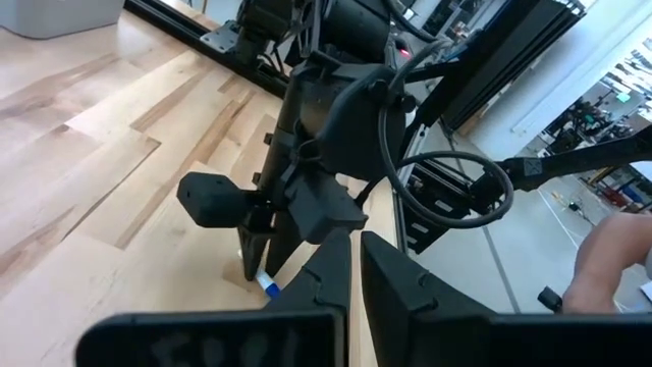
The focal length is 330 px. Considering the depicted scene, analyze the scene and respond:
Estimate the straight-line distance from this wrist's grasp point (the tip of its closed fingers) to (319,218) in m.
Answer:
0.151

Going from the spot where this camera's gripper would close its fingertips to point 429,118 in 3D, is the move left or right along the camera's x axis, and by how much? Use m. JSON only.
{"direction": "right", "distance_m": 0.186}

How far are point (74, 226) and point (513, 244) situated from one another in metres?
3.161

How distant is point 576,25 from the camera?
3.210 meters

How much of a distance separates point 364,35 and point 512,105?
403.4cm

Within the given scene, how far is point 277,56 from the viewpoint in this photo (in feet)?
2.191

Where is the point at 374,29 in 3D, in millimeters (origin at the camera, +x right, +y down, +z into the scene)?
(38, -132, 274)

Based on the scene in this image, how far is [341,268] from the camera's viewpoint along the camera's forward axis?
77mm

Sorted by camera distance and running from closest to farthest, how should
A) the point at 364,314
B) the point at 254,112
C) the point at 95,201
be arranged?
the point at 95,201 → the point at 364,314 → the point at 254,112

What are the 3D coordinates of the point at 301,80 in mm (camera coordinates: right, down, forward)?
(-23, -87, 269)

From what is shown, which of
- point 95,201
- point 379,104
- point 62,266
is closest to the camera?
point 379,104

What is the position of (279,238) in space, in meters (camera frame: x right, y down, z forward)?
(-0.048, 0.050, 0.323)

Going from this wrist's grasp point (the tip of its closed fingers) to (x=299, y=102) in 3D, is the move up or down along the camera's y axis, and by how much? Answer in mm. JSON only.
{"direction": "up", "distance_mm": 88}

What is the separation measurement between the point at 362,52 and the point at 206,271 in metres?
0.248

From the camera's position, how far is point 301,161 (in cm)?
27.6

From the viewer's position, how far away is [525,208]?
3591 millimetres

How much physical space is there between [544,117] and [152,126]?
4.190 m

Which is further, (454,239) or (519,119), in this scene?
(519,119)

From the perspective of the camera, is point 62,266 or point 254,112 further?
point 254,112

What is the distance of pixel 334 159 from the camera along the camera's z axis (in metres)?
0.217

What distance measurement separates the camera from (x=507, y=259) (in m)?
2.574

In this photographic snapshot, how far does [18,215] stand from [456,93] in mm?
630

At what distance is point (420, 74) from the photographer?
601 millimetres

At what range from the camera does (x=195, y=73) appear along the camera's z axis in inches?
21.75

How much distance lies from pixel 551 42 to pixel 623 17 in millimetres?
610

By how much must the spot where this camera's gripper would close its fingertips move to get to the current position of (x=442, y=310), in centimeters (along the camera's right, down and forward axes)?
(1.0, 0.3, -5.1)

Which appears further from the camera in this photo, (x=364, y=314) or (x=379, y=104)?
(x=364, y=314)
